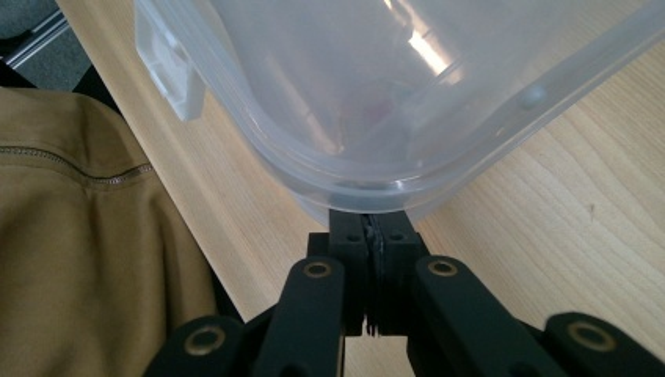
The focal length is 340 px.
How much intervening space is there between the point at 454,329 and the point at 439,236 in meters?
0.169

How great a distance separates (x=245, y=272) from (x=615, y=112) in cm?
25.9

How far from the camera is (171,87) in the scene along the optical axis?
0.689 ft

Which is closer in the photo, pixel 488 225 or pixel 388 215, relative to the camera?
pixel 388 215

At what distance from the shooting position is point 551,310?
0.198 meters

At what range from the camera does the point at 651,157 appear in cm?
20.2

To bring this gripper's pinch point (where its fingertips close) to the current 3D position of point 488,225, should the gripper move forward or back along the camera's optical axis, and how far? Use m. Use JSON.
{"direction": "forward", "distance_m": 0.100}

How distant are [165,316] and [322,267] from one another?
0.803 feet

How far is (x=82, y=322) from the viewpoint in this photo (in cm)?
21.9

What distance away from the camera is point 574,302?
19.6 cm

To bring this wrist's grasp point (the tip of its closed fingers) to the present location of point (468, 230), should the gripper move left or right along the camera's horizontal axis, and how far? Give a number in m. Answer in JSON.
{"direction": "right", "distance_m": 0.076}

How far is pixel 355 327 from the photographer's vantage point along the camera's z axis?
80 millimetres

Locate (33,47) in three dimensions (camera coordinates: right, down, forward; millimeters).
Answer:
(-970, -458, 1104)

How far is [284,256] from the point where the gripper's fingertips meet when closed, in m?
0.132

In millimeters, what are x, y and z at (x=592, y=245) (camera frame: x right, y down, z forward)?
(154, 34, 200)

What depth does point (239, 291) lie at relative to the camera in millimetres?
233

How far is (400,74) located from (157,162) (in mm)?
194

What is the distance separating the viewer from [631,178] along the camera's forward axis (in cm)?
20.2

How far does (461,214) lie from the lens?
21.5 centimetres

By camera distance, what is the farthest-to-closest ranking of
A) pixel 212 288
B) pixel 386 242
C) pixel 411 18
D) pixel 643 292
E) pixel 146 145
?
pixel 212 288
pixel 146 145
pixel 411 18
pixel 643 292
pixel 386 242

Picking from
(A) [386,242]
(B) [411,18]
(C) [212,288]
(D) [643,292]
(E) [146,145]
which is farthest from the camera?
(C) [212,288]

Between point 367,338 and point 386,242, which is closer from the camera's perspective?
point 386,242

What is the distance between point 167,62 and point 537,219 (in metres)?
0.246

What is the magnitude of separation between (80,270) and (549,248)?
11.87 inches

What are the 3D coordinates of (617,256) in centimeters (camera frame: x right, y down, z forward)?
(16.6, 4.0, 19.7)

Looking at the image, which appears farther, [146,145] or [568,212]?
[146,145]

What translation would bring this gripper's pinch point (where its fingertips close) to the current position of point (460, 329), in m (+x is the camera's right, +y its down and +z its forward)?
(0.011, 0.015, -0.060)
